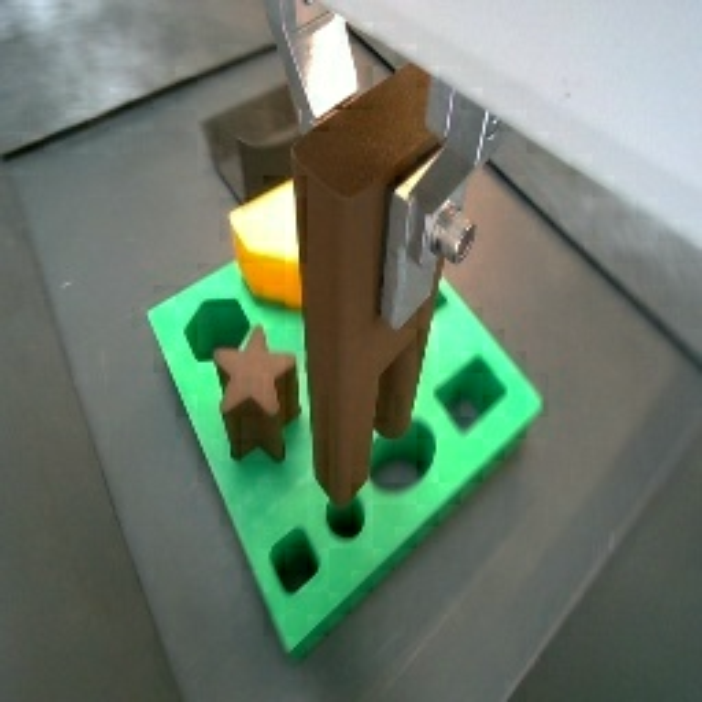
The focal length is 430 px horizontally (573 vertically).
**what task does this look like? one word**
insertion

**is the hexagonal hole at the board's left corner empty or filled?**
empty

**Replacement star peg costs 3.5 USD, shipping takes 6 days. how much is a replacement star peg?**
A replacement star peg costs 3.5 USD.

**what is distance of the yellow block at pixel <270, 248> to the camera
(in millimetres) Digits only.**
320

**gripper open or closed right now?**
closed on a brown piece

